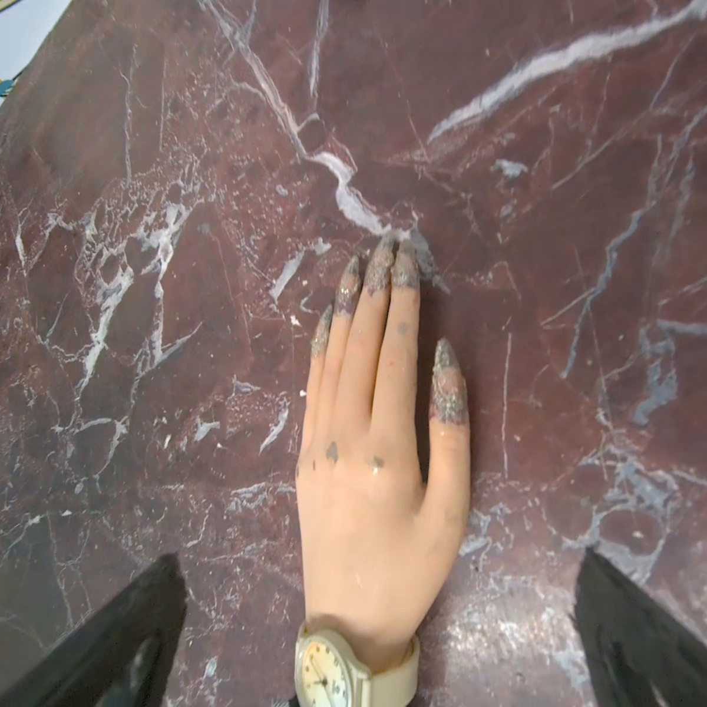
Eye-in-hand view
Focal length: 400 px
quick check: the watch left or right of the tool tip left
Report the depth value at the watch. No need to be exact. 16 cm
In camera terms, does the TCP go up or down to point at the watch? down
